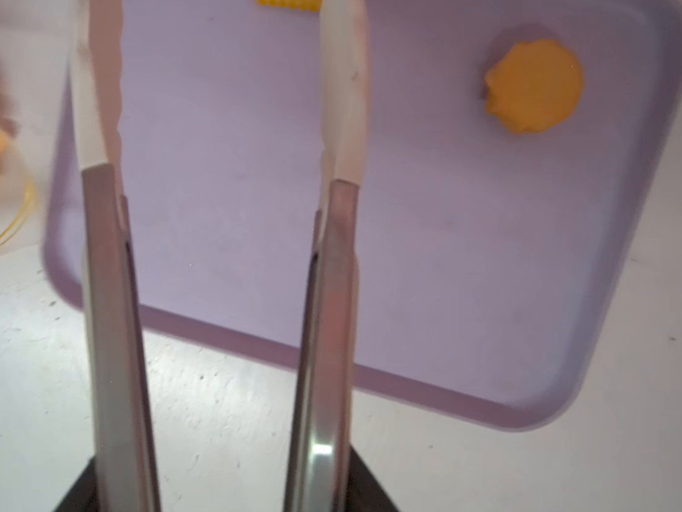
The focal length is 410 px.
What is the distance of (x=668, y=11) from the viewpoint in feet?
0.836

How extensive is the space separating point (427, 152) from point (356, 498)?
0.198 m

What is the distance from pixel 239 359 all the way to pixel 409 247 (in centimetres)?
11.8

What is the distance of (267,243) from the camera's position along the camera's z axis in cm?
24.0

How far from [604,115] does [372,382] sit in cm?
18.4

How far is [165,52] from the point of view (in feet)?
0.693

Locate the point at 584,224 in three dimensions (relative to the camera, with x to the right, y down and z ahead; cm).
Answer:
(12.7, -1.7, 26.9)

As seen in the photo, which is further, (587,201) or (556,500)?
(556,500)

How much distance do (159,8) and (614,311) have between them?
30.0 cm

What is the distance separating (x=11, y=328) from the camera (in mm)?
221

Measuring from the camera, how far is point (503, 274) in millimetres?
267

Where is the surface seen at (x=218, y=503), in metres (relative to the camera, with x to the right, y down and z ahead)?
(-0.080, 0.149, 0.264)

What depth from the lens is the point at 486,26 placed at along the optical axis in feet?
0.795

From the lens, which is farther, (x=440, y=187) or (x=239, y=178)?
(x=440, y=187)

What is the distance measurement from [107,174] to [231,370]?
19.8 centimetres

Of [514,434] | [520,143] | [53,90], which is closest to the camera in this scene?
[53,90]

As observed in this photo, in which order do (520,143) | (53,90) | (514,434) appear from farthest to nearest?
(514,434) > (520,143) > (53,90)

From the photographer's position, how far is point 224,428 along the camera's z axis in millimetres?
256

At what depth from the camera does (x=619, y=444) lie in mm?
297

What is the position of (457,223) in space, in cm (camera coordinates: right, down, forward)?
(6.1, -1.8, 25.7)

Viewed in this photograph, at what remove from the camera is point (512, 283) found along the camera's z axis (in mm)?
269

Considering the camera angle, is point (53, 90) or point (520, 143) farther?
point (520, 143)

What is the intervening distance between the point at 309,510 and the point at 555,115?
0.749 feet
